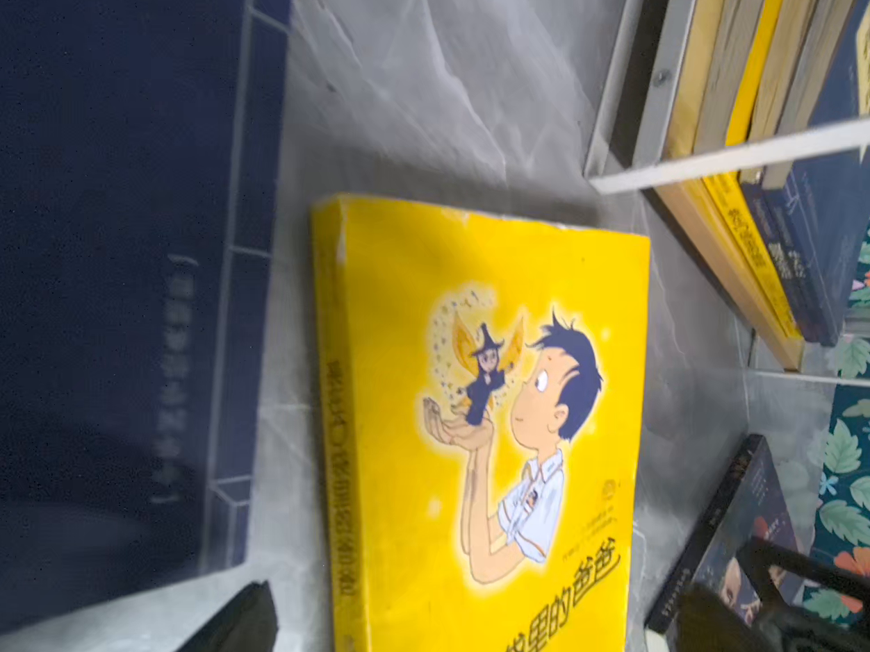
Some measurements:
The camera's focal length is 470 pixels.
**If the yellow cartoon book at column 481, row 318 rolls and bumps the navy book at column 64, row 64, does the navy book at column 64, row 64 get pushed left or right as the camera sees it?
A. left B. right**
A. left

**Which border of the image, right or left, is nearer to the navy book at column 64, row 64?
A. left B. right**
A. left

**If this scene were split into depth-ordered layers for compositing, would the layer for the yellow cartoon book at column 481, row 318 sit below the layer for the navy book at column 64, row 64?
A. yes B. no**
A. yes

